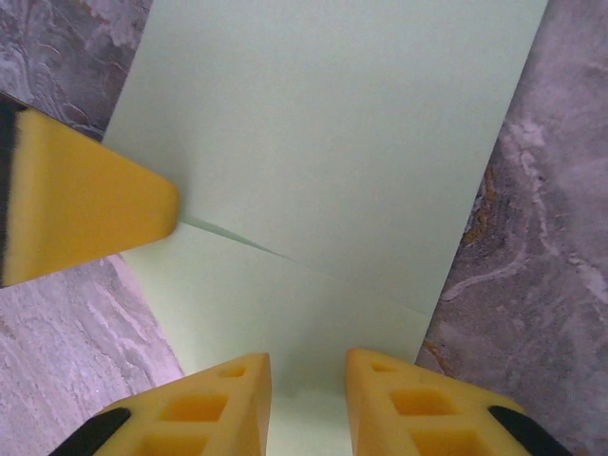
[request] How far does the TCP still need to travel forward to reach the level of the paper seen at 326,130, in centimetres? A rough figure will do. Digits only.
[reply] 3
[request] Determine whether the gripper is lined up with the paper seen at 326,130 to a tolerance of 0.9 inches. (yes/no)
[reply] no
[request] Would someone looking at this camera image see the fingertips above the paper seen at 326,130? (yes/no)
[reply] no
